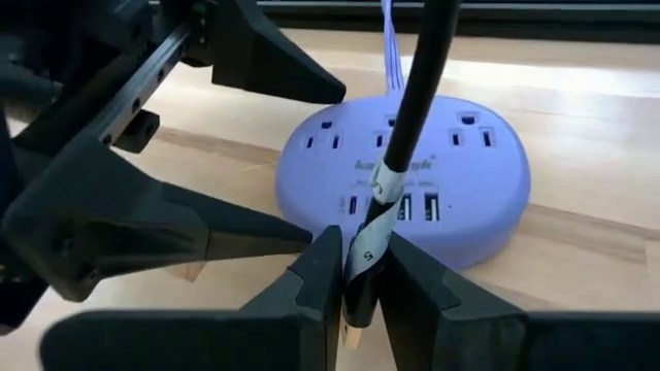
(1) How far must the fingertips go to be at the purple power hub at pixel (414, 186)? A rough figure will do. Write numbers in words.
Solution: four centimetres
